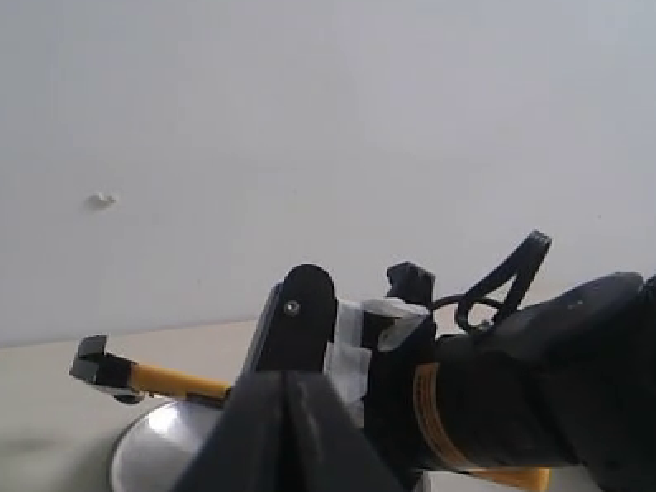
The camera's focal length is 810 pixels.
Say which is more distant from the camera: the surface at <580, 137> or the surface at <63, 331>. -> the surface at <580, 137>
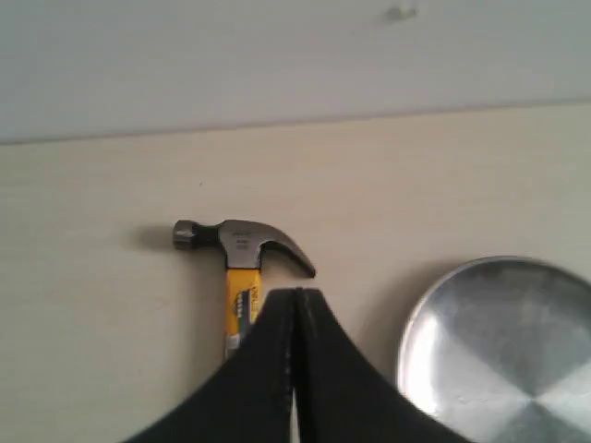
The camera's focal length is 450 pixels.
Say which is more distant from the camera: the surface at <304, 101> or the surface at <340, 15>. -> the surface at <304, 101>
